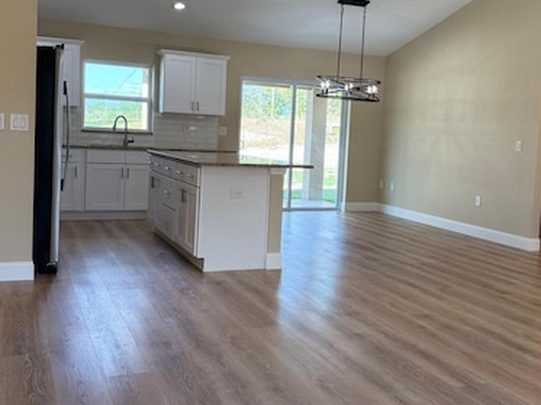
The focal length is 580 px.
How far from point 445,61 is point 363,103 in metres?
1.79

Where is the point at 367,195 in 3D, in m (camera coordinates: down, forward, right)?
(-0.12, 9.38, 1.60)

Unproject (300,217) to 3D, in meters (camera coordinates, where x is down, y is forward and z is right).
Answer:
(0.20, 8.35, 0.45)

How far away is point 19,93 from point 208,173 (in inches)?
57.4

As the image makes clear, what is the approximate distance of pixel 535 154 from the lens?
243 inches

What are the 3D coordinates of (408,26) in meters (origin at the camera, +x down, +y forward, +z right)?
(-2.45, 7.85, 1.93)

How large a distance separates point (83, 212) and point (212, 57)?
264 centimetres

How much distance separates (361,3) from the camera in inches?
278

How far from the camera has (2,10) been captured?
13.3ft

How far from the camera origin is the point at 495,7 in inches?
262

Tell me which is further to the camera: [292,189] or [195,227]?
[292,189]

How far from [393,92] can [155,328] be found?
6573 millimetres

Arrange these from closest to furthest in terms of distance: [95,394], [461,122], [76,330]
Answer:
[95,394], [76,330], [461,122]

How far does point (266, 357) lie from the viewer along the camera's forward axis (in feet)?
9.89

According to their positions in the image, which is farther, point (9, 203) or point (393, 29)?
point (393, 29)

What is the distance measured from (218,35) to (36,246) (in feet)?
15.1

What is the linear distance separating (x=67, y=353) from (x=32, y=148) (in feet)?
5.93

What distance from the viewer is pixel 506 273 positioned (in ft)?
16.7

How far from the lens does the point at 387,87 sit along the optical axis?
29.8 ft

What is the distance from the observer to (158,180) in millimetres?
6056

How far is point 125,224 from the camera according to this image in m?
7.16

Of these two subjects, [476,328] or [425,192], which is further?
[425,192]

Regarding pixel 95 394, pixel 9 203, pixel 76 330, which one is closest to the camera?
pixel 95 394
